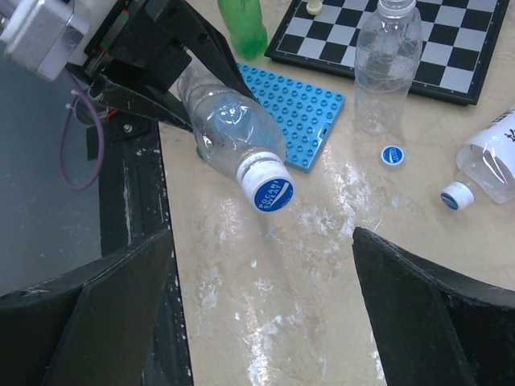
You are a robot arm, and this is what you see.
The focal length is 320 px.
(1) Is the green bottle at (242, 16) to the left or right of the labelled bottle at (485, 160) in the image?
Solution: left
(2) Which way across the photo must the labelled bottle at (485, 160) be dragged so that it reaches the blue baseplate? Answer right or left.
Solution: left
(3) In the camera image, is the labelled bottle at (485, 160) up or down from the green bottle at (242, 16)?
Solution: down
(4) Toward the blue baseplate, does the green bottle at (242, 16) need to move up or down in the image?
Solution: down
